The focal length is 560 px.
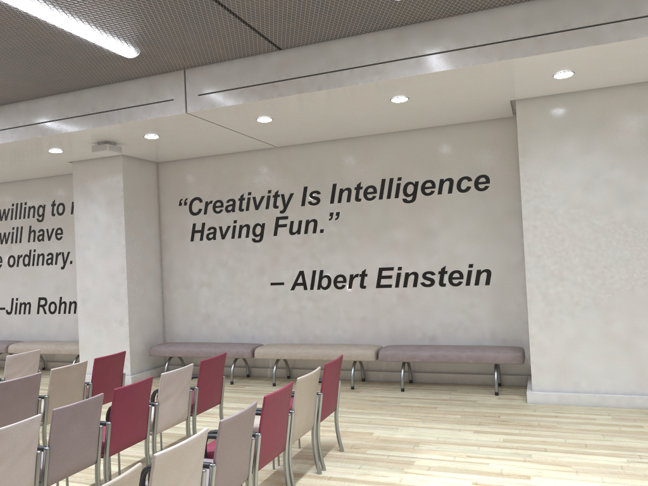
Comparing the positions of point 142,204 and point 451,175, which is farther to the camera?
point 142,204

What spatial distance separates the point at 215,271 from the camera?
8995 millimetres

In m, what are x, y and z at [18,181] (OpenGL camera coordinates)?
(-5.76, 1.17, -10.56)

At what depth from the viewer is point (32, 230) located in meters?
10.4

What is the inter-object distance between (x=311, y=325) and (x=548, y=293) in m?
3.45

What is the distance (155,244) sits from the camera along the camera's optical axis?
927cm

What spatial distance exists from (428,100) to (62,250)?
7.26 meters

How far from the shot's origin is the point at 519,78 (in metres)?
5.70

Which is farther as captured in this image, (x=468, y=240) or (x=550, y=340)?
(x=468, y=240)

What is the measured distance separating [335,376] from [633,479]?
7.93ft

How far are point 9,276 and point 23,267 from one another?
40 centimetres

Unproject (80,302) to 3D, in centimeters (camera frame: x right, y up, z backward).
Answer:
(-386, -94, -890)

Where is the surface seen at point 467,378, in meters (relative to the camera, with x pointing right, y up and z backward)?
(1.92, -1.81, -7.50)

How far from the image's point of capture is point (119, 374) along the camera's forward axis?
5956 millimetres

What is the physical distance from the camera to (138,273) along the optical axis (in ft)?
28.9

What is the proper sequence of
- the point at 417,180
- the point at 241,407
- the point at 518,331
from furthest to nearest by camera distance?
the point at 417,180, the point at 518,331, the point at 241,407

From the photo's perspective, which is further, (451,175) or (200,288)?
(200,288)

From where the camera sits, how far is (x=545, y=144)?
6.43 metres

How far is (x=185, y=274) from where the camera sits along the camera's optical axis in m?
9.20

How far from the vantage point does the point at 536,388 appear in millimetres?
6446

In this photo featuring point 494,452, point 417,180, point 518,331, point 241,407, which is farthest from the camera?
point 417,180

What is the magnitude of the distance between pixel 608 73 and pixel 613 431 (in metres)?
3.52

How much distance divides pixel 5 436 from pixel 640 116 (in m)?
6.49
